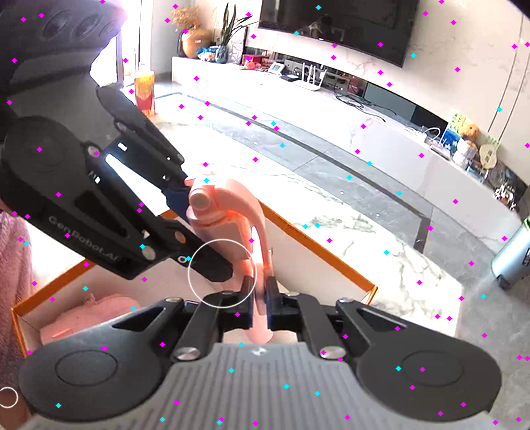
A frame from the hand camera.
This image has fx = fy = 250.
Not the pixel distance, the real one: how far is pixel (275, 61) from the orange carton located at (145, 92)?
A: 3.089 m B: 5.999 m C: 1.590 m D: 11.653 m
C
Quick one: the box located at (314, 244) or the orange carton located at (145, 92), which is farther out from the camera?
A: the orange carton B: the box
A
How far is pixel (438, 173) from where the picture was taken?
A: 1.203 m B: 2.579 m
A
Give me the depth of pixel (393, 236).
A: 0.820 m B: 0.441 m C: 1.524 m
B
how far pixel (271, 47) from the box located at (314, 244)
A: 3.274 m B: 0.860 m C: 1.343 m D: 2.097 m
D
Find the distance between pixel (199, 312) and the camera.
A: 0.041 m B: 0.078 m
B
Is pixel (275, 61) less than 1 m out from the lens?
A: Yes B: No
B
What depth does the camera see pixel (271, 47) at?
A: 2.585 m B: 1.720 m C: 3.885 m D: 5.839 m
B
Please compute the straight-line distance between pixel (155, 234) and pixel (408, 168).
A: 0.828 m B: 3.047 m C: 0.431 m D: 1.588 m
D
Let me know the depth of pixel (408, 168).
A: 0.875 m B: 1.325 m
B
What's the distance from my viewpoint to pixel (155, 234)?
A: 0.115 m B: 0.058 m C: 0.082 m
A
